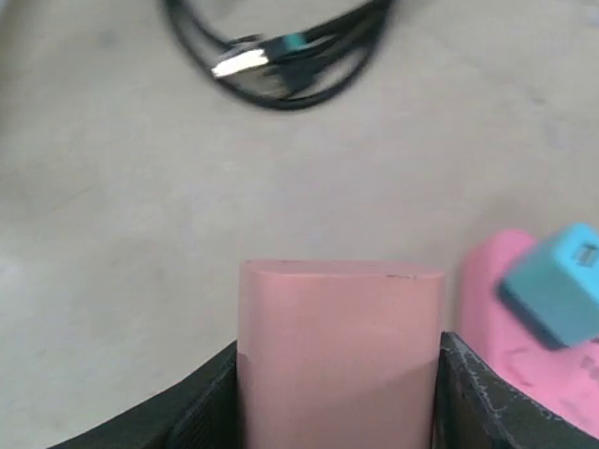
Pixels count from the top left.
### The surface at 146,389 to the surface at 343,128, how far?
15.3 cm

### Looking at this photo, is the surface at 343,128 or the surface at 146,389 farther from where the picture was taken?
the surface at 343,128

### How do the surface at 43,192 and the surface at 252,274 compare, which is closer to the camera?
the surface at 252,274

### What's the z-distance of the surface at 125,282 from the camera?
25.4 cm

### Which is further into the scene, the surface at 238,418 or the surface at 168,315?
the surface at 168,315

